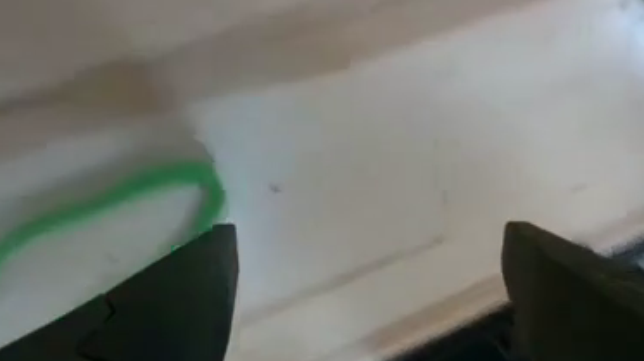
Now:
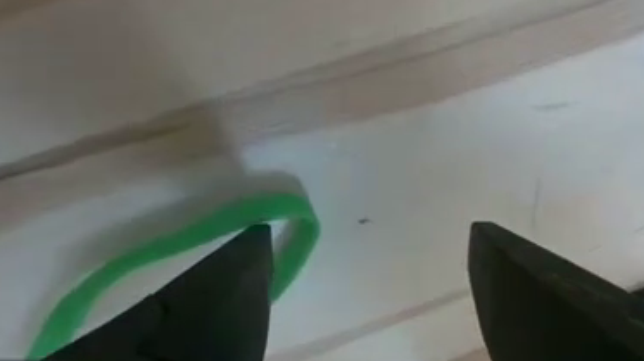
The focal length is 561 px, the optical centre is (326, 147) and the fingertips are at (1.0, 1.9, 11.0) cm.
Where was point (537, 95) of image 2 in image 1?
[444, 64]
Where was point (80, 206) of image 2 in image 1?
out of view
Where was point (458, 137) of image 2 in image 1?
[367, 105]
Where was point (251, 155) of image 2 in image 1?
[159, 121]
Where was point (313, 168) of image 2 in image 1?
[221, 134]
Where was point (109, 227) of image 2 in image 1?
[15, 195]
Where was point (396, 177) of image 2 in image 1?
[307, 144]
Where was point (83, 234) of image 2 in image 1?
out of view
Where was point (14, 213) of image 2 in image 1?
out of view
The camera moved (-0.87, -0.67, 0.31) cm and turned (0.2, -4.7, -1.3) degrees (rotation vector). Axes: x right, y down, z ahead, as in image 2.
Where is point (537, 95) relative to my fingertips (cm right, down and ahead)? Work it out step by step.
In image 1: (444, 64)
Lens distortion: small
With the camera's turn undone = (444, 64) rotated by (-0.2, 4.7, 1.3) degrees = (495, 68)
Shift in x = 495 − 537 = -42 px
Pixels from centre = 495 − 326 = 169 px
Depth = (focal length × move right − pixels from centre × move ahead) ÷ shift = (561 × (-0.87) − 169 × 0.31) ÷ (-42) = (-488.07 − 52.39) ÷ (-42) = -540.46 ÷ (-42) = 12.9 cm
Right of the camera = (x − centre x) × depth ÷ focal length = (537 − 326) × 12.9 ÷ 561 = 4.9 cm
Down from the camera = (y − centre y) × depth ÷ focal length = (95 − 147) × 12.9 ÷ 561 = -1.2 cm
From the fingertips = (right, down, depth) − fingertips = (4.9, -1.2, 12.9) − (1.0, 1.9, 11.0) = (3.9, -3.1, 1.9) cm
If I closed now, would that point be between the fingertips? no
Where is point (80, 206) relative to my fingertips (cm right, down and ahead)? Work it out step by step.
In image 1: out of view, so can't triangulate
Estimated depth ≈ 9.9 cm
Right of the camera = (x − centre x) × depth ÷ focal length = (80 − 326) × 9.9 ÷ 561 = -4.3 cm
Down from the camera = (y − centre y) × depth ÷ focal length = (206 − 147) × 9.9 ÷ 561 = 1.0 cm
From the fingertips = (right, down, depth) − fingertips = (-4.3, 1.0, 9.9) − (1.0, 1.9, 11.0) = (-5.3, -0.9, -1.1) cm
If I closed now, would that point be between the fingertips? no
